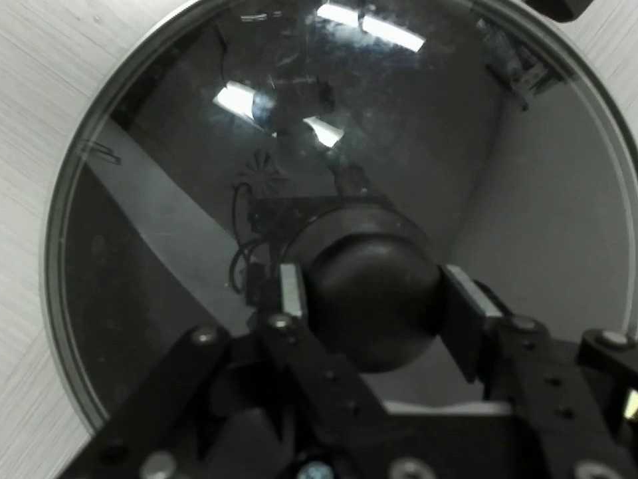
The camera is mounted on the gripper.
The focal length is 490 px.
Q1. Can you estimate how far the point at (205, 303) is from the point at (499, 365)?
A) 0.135 m B) 0.034 m C) 0.068 m
A1. A

Q2. The point at (494, 238) — depth?
A) 0.107 m B) 0.225 m C) 0.155 m
A2. B

Q3. From this vantage point, how far off is the point at (458, 447)?
A) 0.058 m B) 0.037 m C) 0.090 m D) 0.142 m
A3. C

Q4. Distance from the point at (458, 447) to the point at (254, 47)?
A) 0.171 m B) 0.037 m C) 0.079 m
A4. A

Q5. Which would the camera see as farther away: the point at (254, 47) or the point at (499, 365)?
A) the point at (254, 47) B) the point at (499, 365)
A5. A

Q6. What's the depth to the point at (205, 303)?
A) 0.218 m B) 0.454 m C) 0.104 m D) 0.946 m
A6. A

